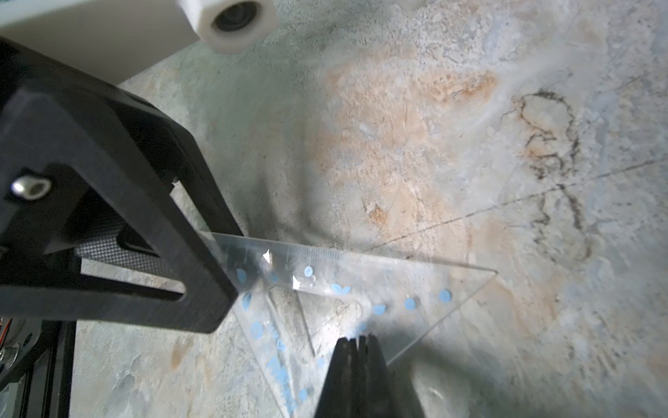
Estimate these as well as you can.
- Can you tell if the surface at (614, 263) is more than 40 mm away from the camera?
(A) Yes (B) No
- (A) Yes
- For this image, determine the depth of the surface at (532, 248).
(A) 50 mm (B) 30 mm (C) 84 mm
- (C) 84 mm
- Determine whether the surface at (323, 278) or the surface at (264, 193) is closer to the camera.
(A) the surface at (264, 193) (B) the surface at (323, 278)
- (B) the surface at (323, 278)
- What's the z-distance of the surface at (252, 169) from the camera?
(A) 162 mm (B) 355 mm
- (A) 162 mm
